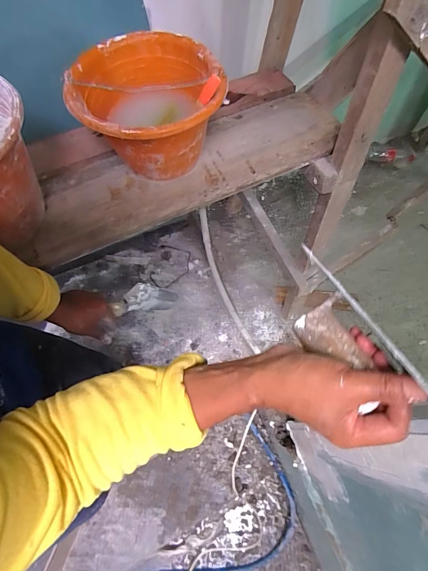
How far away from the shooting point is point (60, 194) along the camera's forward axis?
662 millimetres

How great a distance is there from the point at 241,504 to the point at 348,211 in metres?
1.342

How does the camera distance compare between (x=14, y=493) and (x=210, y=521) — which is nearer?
(x=14, y=493)

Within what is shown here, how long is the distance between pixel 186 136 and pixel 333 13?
2.697 ft

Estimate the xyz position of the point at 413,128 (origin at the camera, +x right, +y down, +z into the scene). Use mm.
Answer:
(984, -774, 1570)

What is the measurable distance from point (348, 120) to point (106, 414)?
625 mm

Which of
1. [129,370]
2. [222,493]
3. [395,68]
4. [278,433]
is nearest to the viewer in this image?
[129,370]

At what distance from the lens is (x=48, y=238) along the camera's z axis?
0.598 m

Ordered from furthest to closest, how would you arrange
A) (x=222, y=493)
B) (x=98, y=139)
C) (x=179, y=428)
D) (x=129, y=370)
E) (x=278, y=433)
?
(x=222, y=493), (x=278, y=433), (x=98, y=139), (x=129, y=370), (x=179, y=428)

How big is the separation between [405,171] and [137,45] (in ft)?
4.536

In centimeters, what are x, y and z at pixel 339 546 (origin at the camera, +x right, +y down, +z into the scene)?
(36.0, 73.5, 101.9)

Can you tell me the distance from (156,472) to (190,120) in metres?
1.393

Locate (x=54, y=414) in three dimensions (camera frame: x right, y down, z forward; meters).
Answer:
(-0.156, 0.125, 0.361)

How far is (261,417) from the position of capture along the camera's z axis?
141.2 centimetres

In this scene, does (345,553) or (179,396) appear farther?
(345,553)

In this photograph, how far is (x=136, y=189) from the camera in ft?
2.116

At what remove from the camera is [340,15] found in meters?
0.946

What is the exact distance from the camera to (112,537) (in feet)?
4.544

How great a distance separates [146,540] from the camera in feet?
4.531

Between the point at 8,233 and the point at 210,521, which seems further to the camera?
the point at 210,521

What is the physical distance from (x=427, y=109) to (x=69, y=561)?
2360 millimetres

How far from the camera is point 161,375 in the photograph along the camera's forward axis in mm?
357

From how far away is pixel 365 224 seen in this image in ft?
4.570
